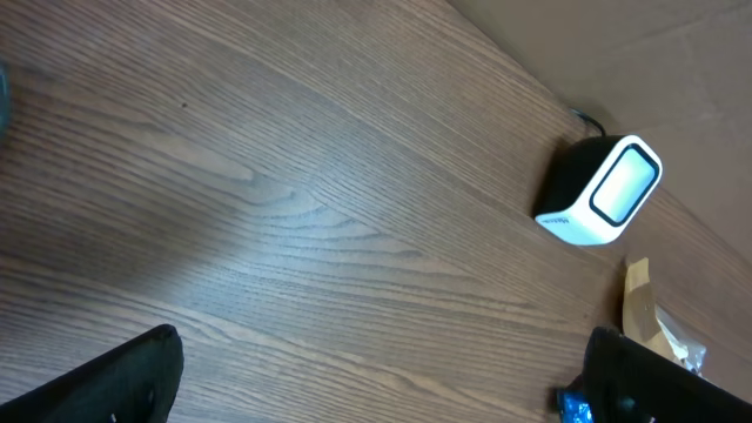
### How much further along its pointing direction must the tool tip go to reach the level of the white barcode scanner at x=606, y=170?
Around 0.319 meters.

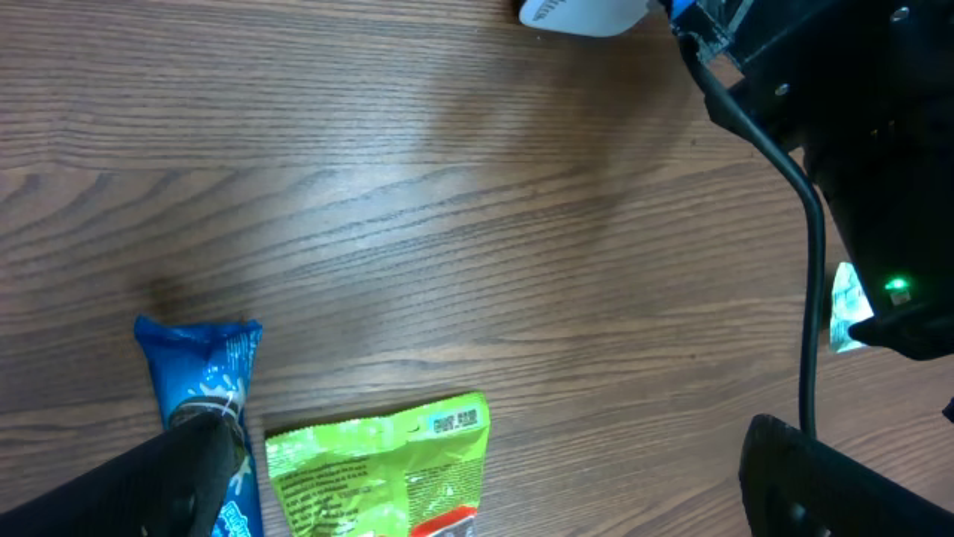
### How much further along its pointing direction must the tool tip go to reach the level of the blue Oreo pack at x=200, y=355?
Around 0.134 meters.

